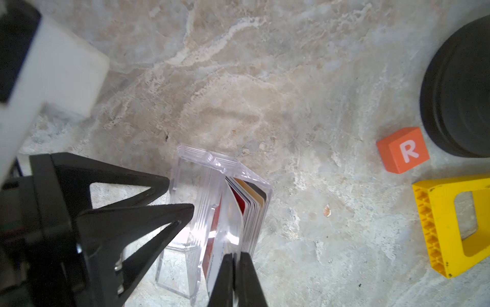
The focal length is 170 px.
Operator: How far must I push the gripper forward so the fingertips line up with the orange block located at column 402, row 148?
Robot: 8.2 centimeters
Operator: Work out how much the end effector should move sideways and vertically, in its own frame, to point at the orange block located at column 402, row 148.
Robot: 15.2 centimeters right and 3.1 centimeters up
